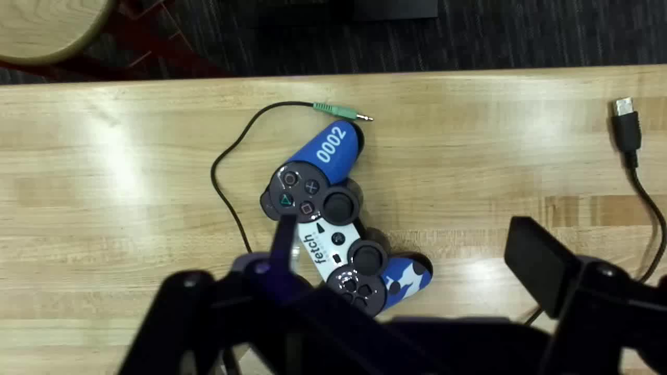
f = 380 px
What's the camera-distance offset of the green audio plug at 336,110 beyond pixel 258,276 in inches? 7.8 inches.
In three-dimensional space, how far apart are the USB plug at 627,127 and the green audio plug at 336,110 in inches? 9.0 inches.
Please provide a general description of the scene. A wooden tabletop is viewed from above, with a blue, white and black game controller lying near its centre. A cable with a green audio plug lies beside the controller, and a black cable with a metal-tipped connector lies at the right. Dark gripper parts fill the bottom of the view, and a dark floor with part of a round wooden seat can be seen beyond the table.
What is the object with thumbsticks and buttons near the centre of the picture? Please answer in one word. Controller
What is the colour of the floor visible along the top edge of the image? Dark grey
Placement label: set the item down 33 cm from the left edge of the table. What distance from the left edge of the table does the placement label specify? 33 cm
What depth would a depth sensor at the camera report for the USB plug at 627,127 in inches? 11.9 inches.
